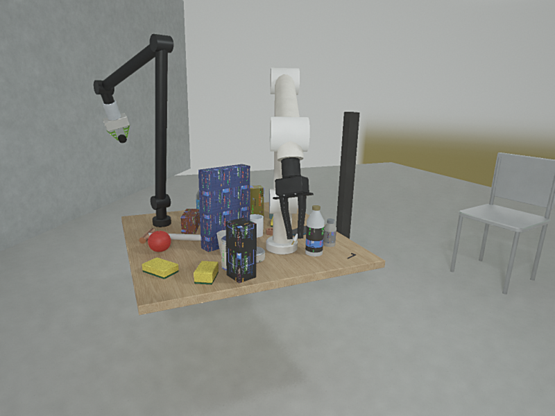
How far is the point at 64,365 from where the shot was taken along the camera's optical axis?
1.788 meters

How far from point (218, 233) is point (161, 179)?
413 mm

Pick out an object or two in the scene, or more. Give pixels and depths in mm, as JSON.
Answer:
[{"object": "box", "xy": [190, 220], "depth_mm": 1645}, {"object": "sponge", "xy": [206, 272], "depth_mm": 1216}]

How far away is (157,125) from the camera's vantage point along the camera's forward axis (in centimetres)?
158.4

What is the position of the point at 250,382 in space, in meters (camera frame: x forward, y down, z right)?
(1.713, 0.772, -0.121)

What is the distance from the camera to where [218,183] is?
143.3cm

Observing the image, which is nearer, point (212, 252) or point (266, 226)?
point (212, 252)

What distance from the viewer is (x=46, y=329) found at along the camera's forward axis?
6.731 feet

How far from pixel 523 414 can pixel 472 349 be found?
0.418 meters

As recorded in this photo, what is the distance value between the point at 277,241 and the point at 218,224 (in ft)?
0.759

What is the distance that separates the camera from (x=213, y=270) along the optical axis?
4.060 feet

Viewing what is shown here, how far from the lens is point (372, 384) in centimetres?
171.8

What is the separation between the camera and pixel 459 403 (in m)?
1.624

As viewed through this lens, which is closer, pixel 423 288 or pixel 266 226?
pixel 266 226

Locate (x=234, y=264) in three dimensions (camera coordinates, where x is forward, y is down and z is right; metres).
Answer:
(1.238, 0.181, -0.136)

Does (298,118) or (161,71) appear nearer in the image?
(298,118)

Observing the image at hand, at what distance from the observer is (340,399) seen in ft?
5.340

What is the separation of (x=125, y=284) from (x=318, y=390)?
58.47 inches
